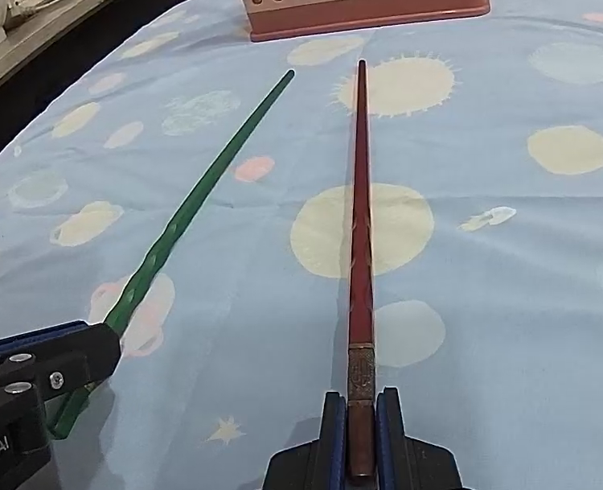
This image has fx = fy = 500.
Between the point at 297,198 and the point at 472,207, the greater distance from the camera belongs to the point at 297,198.
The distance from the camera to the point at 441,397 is 4.9 inches.
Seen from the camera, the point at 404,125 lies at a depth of 8.7 inches.
